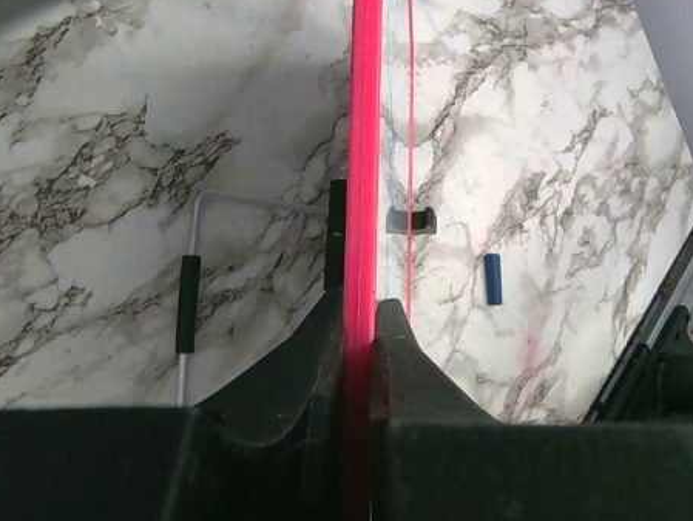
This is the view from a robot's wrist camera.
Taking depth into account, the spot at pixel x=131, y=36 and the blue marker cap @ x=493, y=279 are 315 millimetres apart.
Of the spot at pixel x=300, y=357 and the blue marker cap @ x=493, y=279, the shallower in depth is the spot at pixel x=300, y=357.
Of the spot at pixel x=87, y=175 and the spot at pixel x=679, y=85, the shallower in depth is the spot at pixel x=87, y=175.
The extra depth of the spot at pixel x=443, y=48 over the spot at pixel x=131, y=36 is 148 millimetres.
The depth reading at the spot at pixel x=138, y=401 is 323 millimetres.
